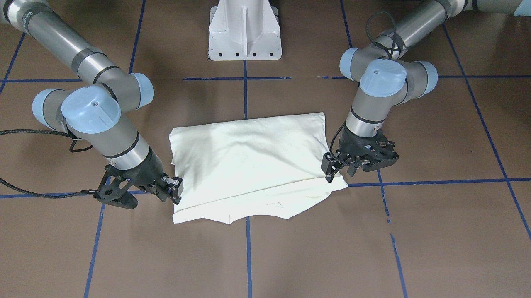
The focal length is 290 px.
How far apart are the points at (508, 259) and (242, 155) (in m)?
0.80
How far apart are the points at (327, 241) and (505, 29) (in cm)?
116.2
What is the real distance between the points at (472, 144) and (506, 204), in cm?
20.0
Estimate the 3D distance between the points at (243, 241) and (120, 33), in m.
0.88
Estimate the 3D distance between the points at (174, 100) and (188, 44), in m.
0.25
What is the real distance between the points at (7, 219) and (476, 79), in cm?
155.6
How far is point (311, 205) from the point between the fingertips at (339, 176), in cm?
11.4
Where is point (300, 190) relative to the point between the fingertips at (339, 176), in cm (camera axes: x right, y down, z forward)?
-9.9, 4.2, 4.1
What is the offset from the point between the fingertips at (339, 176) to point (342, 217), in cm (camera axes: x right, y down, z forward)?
1.8, 12.0, 3.5
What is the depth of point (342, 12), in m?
1.16
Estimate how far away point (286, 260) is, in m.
0.75
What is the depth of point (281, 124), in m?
0.91
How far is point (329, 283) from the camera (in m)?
0.73
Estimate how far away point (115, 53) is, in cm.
101.6
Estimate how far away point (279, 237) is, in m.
0.78
